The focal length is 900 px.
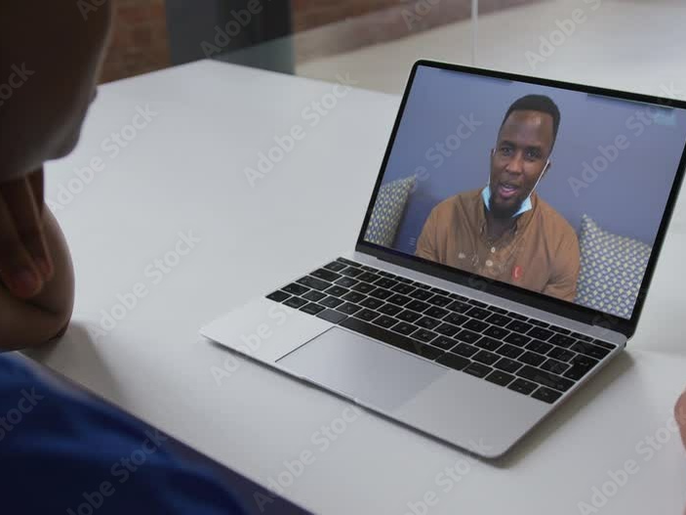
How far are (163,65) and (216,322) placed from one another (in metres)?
3.00

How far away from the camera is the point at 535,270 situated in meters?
0.86

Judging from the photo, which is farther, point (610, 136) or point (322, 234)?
point (322, 234)

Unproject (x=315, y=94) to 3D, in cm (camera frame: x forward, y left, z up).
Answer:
(163, 5, 29)

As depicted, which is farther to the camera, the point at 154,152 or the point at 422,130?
the point at 154,152

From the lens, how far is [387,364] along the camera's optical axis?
0.78m

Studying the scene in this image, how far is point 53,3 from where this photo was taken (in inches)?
17.8

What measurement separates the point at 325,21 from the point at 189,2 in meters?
0.43

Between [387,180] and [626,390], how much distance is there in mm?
357

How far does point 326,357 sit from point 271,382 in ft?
0.18

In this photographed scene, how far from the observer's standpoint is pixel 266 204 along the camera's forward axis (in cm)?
116

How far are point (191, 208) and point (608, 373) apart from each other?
0.60m

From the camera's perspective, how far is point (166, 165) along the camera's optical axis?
1314mm

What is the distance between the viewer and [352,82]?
2291 mm

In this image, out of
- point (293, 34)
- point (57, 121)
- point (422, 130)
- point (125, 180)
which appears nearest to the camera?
point (57, 121)

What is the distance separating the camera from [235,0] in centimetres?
215

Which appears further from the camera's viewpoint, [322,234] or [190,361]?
[322,234]

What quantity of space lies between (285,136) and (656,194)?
71 cm

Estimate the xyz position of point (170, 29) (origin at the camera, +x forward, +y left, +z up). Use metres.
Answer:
(2.21, 0.42, 0.56)

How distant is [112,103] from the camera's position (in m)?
1.60

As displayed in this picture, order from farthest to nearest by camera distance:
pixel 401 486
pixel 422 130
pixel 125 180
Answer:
1. pixel 125 180
2. pixel 422 130
3. pixel 401 486

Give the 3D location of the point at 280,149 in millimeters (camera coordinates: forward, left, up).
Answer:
(1361, 94, 164)

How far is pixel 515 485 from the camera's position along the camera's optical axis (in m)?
0.64
